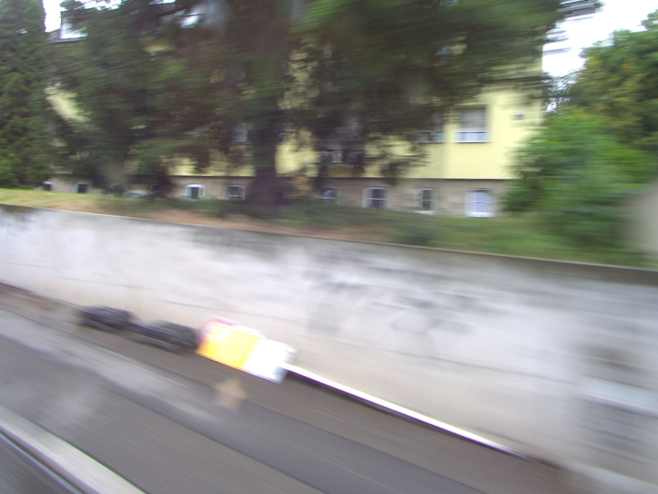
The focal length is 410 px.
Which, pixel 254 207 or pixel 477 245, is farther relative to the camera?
pixel 254 207

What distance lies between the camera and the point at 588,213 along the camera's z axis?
567 centimetres

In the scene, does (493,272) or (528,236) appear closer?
(493,272)

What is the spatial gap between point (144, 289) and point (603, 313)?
17.6ft

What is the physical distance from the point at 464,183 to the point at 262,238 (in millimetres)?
12556

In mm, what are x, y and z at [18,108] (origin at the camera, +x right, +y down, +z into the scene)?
(-13425, -5752, 17127)

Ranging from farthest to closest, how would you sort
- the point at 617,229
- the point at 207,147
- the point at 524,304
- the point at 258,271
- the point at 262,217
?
the point at 262,217
the point at 207,147
the point at 617,229
the point at 258,271
the point at 524,304

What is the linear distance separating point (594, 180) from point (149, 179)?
22.3ft

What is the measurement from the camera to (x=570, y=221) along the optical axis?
19.6 ft

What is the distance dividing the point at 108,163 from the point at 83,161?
1030 millimetres

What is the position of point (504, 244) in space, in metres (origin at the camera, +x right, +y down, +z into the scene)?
(2.27, -0.03, 5.36)

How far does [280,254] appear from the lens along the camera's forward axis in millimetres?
4633

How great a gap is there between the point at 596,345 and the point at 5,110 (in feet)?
69.8

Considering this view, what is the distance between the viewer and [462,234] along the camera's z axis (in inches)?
249

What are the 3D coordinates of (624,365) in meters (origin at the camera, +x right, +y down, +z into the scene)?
(1.99, 0.77, 2.80)

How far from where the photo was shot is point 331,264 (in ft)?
14.1

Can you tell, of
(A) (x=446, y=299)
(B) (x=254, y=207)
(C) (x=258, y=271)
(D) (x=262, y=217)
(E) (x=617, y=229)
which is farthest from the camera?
(B) (x=254, y=207)

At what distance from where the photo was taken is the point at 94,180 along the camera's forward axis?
7.26 metres

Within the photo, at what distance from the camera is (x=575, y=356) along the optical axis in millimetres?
3213

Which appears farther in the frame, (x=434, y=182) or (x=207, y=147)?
(x=207, y=147)

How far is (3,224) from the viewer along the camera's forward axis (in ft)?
25.4

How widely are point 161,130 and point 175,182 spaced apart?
0.78 metres

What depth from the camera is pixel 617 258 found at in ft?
16.9
